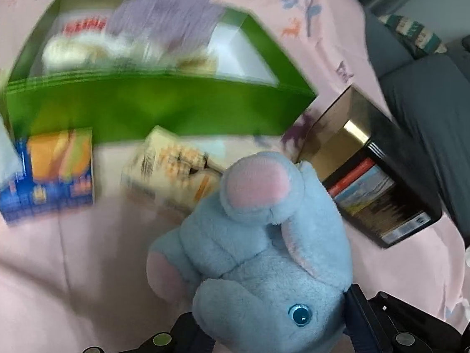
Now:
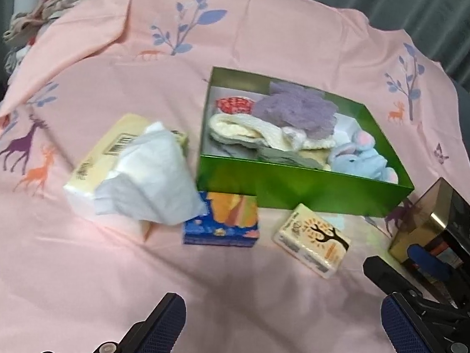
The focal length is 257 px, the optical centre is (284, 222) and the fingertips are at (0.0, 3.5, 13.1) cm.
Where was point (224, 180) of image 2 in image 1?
[49, 119]
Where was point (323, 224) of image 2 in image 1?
[189, 150]
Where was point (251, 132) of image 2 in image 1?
[90, 51]
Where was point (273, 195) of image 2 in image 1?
[121, 125]
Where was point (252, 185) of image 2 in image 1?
[90, 116]
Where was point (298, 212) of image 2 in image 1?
[151, 138]
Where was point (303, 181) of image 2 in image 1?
[160, 98]
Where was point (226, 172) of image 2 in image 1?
[55, 108]
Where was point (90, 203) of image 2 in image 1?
out of view
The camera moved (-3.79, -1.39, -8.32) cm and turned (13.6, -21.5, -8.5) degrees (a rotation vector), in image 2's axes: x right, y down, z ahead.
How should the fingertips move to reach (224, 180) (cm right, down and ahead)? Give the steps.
Same point in image 1: (49, 119)
Lens distortion: too large to triangulate
Depth by eye ≈ 24.4 cm
Right of the camera ≈ -5.9 cm
Down from the camera ≈ -4.1 cm
From the fingertips = (right, down, depth) - fingertips = (-5.9, -4.1, 24.4) - (0.0, 3.5, 13.1) = (-5.9, -7.6, 11.3) cm
Between the fingers? no
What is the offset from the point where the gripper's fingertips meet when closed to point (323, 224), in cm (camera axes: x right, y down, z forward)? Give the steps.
Same point in image 1: (189, 150)
Lens distortion: too large to triangulate
Depth by eye ≈ 27.9 cm
Right of the camera = (x - centre x) · depth / focal length = (323 - 284) · 27.9 / 257 = 4.2 cm
Down from the camera = (y - centre y) · depth / focal length = (224 - 222) · 27.9 / 257 = 0.2 cm
From the fingertips = (right, down, depth) - fingertips = (4.2, 0.2, 27.9) - (0.0, 3.5, 13.1) = (4.2, -3.3, 14.8) cm
Between the fingers? no
